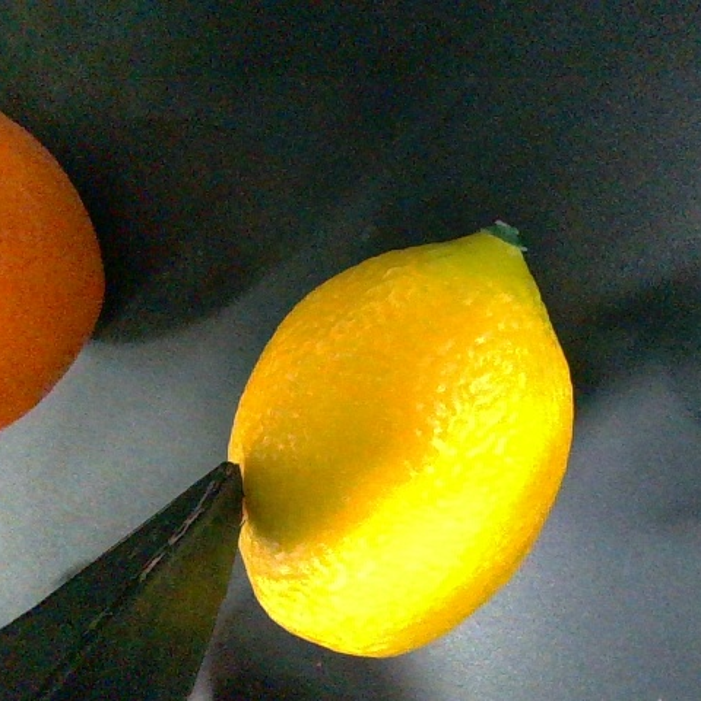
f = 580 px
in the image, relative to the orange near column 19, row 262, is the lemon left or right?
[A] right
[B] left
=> [A] right
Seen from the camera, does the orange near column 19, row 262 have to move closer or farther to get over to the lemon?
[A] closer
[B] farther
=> [A] closer
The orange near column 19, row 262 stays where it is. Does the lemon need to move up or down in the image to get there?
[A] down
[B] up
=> [B] up
